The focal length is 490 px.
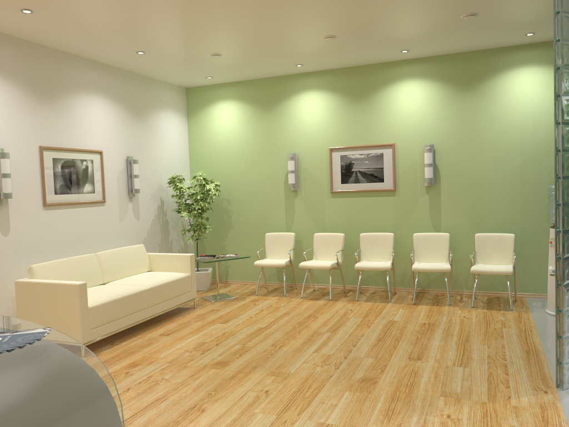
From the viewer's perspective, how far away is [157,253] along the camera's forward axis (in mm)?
6844

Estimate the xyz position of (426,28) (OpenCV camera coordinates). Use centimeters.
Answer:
(162, -211, 562)

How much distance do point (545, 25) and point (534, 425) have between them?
453 cm

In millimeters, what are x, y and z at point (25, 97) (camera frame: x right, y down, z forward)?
(-2886, -1296, 5485)

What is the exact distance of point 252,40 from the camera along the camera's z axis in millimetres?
5859

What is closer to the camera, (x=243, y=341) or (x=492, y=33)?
(x=243, y=341)

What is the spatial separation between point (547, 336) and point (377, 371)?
6.66 feet

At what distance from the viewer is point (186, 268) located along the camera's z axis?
21.8 ft

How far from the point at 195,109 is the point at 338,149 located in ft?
8.60

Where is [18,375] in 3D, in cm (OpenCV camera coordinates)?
(-72, 43, 133)

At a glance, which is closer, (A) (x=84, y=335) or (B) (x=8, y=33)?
(A) (x=84, y=335)

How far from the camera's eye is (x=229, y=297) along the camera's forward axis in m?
7.23

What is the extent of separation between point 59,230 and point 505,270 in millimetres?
5416

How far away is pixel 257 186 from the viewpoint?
8046 mm

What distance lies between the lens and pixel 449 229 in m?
6.97

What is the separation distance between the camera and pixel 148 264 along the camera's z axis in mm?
6801

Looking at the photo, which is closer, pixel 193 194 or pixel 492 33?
pixel 492 33

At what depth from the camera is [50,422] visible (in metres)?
1.04

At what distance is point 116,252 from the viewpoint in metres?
6.31

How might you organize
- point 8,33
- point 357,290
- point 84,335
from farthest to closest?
1. point 357,290
2. point 8,33
3. point 84,335

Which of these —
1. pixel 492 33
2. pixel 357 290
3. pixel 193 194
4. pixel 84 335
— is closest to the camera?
pixel 84 335

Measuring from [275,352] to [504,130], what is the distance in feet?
14.1

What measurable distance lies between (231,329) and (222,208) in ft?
10.0
